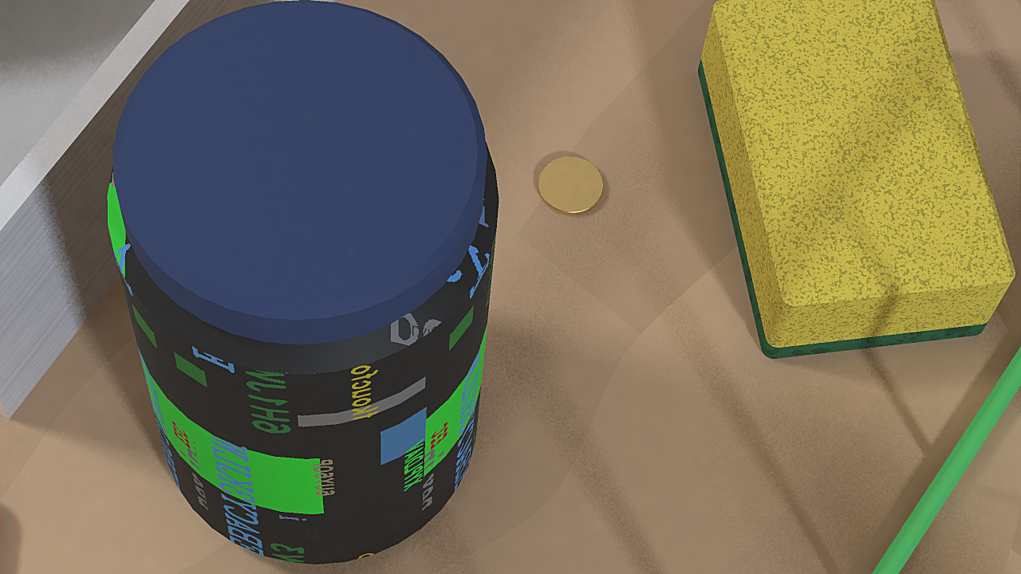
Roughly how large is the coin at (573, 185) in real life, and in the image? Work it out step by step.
Physical size ~ 1.8 cm
Endpoints: (538, 185), (603, 185)
Apparent size = 603 - 538 = 65 px
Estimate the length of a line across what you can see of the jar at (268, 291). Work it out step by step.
Physical size ~ 7.9 cm
Endpoints: (133, 325), (496, 234)
Apparent size = sqrt((496 - 133)**2 + (325 - 234)**2) = 374 px
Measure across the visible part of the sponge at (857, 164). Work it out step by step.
Physical size ~ 6.9 cm
Endpoints: (726, 195), (974, 138)
Apparent size = sqrt((974 - 726)**2 + (195 - 138)**2) = 254 px
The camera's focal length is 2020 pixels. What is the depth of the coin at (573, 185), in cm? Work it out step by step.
Depth = focal length * physical size / apparent size = 2020 * 1.8 / 65 = 55.9 cm
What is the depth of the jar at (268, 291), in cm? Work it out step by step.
Depth = focal length * physical size / apparent size = 2020 * 7.9 / 374 = 42.7 cm
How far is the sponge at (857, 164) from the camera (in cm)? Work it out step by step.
Depth = focal length * physical size / apparent size = 2020 * 6.9 / 254 = 54.9 cm
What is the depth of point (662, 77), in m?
0.59
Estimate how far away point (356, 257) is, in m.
0.40
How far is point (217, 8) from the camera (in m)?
0.52
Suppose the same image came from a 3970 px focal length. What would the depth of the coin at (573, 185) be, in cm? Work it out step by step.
Depth = focal length * physical size / apparent size = 3970 * 1.8 / 65 = 109.9 cm
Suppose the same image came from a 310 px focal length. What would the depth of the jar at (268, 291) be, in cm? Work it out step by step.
Depth = focal length * physical size / apparent size = 310 * 7.9 / 374 = 6.5 cm
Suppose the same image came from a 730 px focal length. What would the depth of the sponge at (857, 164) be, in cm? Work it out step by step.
Depth = focal length * physical size / apparent size = 730 * 6.9 / 254 = 19.8 cm
